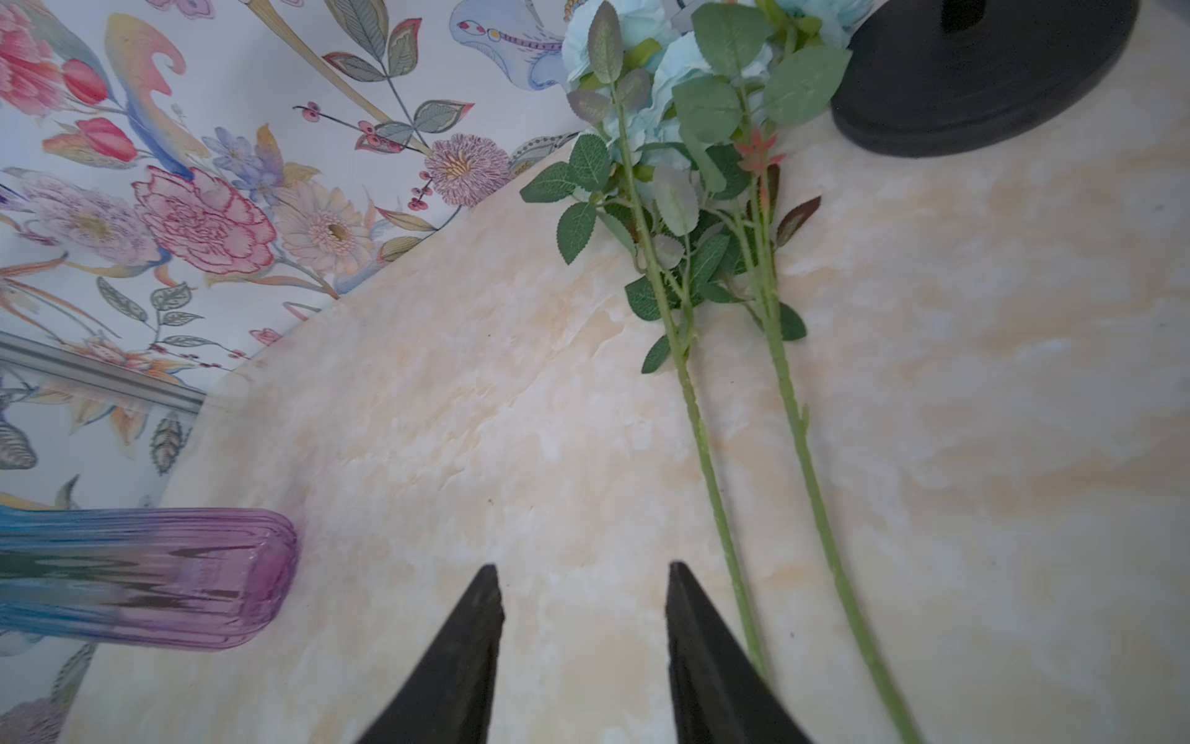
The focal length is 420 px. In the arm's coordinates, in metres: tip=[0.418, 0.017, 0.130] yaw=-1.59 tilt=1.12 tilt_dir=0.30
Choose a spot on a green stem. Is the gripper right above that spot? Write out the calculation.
Green stem: pixel (762, 272)
Where the gripper would land: (732, 614)
Gap right in the picture ≈ 0.048 m
Gap up in the picture ≈ 0.141 m
Picture right, in the arm's axes = (cos(yaw), sin(yaw)) = (cos(-1.59), sin(-1.59)) = (-0.019, -1.000)
Picture up, in the arm's axes = (-sin(yaw), cos(yaw)) = (1.000, -0.019)
Move = gap right · picture right + gap up · picture up = 0.048 · (-0.019, -1.000) + 0.141 · (1.000, -0.019) = (0.140, -0.051) m
New position = tip + move = (0.418, 0.017) + (0.140, -0.051) = (0.558, -0.034) m
Distance to move = √(0.140² + (-0.051)²) = 0.149 m
Lined up (within 0.02 m)? 0.149 ≥ 0.02, so no
